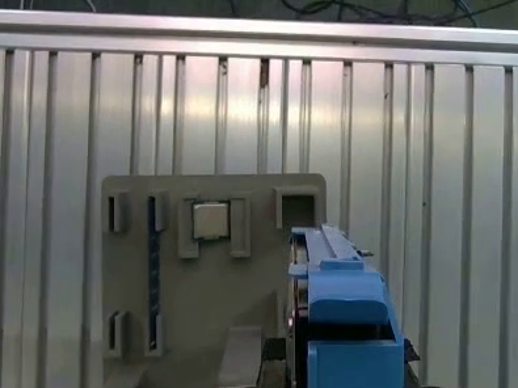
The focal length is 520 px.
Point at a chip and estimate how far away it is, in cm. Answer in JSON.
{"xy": [211, 220], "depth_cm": 47.6}
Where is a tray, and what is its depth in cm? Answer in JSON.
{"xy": [219, 294], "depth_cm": 48.2}
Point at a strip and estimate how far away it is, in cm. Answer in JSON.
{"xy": [156, 274], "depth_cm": 47.6}
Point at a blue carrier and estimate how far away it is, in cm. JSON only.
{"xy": [350, 365], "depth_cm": 11.2}
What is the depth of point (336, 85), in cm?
50.3
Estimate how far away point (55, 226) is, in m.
0.485
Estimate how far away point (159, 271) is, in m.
0.478
